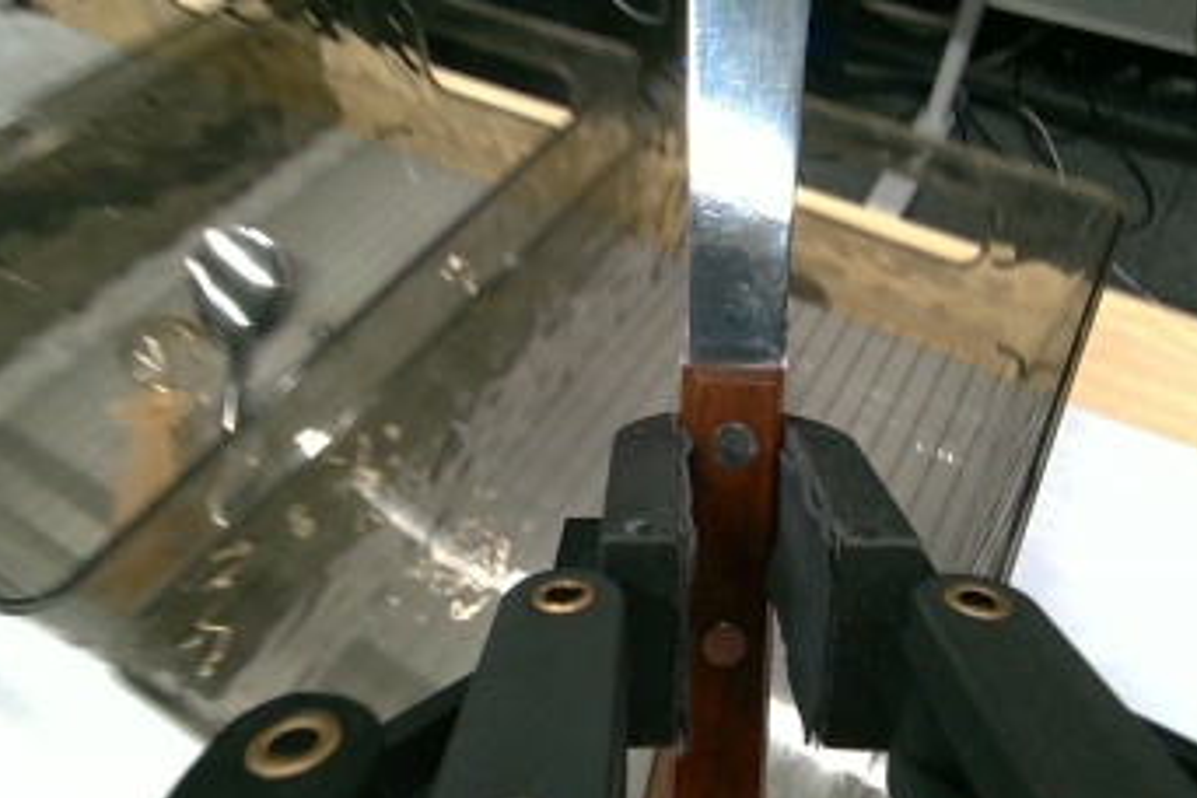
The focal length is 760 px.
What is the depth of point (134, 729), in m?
0.21
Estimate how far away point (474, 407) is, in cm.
23.7
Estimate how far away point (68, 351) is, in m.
0.29
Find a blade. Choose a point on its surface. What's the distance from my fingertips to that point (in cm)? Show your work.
Where the fingertips would meet: at (710, 464), depth ≈ 11.2 cm
Blade: at (740, 222), depth ≈ 8.4 cm
Ahead = object depth − fingertip depth = 8.4 − 11.2 = -2.8 cm
Right of the fingertips ≈ 0.1 cm
Down from the fingertips ≈ -2.8 cm
Distance = √(ahead² + right² + down²) = √((-2.8)² + 0.1² + (-2.8)²) = 4.0 cm
